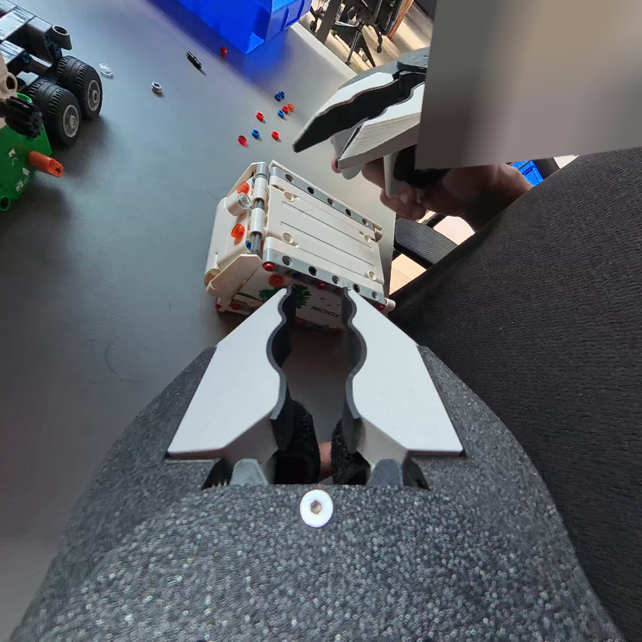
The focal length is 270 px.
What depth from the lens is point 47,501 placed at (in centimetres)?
10.8

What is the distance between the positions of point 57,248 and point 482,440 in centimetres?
21.1

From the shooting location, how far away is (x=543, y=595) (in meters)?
0.040

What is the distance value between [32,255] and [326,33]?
9.815 feet

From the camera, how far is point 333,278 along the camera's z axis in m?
0.155

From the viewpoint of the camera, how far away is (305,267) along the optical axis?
144mm

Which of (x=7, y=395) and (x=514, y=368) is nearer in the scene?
(x=7, y=395)

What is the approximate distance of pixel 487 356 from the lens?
0.597 feet

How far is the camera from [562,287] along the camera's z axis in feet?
0.524

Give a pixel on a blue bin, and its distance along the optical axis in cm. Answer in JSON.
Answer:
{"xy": [236, 20], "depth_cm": 29.8}

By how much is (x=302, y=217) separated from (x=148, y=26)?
0.949 ft

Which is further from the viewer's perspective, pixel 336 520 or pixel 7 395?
pixel 7 395

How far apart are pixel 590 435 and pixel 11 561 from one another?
250 millimetres

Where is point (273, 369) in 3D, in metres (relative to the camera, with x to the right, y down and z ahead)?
(-0.015, 0.015, 0.085)

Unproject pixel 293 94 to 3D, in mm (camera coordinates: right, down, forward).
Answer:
(-35, -288, 342)

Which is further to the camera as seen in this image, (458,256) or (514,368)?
(458,256)

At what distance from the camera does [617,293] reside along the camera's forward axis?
0.139 m

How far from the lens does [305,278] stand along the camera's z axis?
0.146 metres
